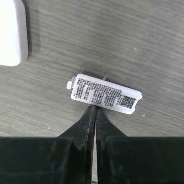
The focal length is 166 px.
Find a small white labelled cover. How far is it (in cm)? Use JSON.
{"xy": [105, 94], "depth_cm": 13.6}
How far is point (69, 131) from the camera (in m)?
0.090
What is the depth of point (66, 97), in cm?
14.8
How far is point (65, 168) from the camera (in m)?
0.035
